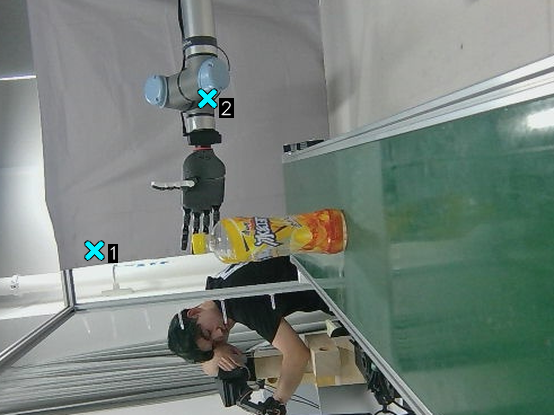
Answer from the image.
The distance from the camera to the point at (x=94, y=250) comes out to 1.67 meters.
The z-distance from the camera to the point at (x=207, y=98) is 1.27 meters.
